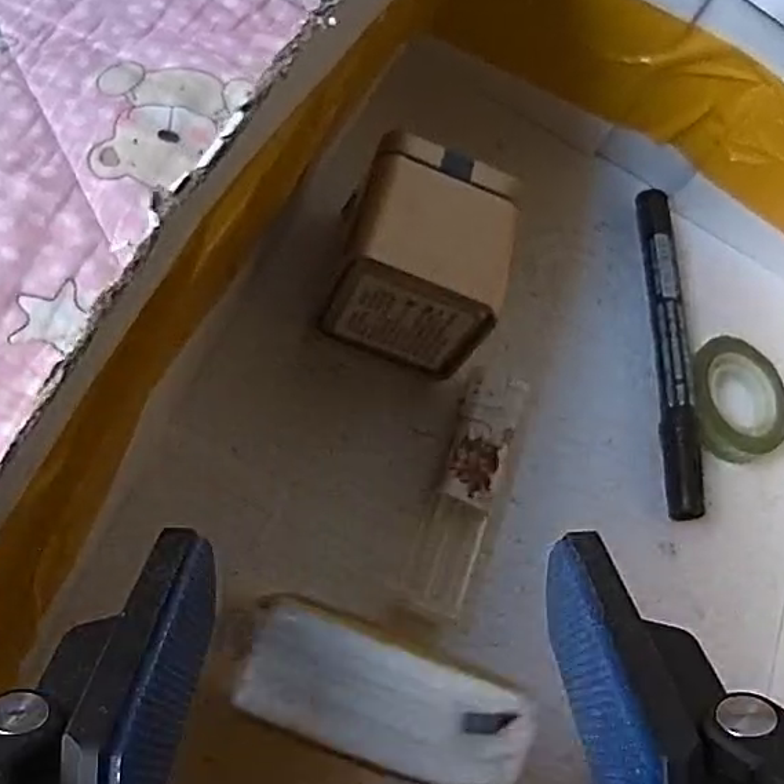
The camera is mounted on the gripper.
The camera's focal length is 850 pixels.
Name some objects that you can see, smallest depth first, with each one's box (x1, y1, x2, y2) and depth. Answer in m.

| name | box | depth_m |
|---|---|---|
| small cardboard box | [321, 131, 518, 378] | 0.226 |
| small glass bottle | [406, 369, 529, 626] | 0.240 |
| black marker pen | [635, 189, 705, 521] | 0.269 |

